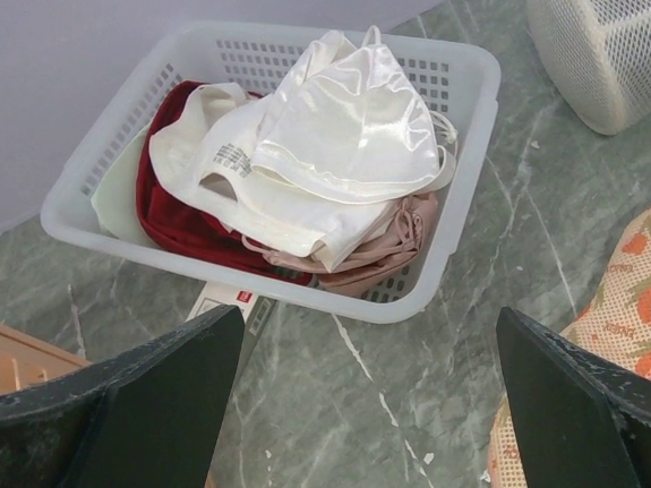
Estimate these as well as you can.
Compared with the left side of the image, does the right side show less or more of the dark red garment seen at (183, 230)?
less
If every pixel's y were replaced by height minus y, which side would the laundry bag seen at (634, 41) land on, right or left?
right
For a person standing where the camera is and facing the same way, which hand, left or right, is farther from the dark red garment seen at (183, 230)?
right
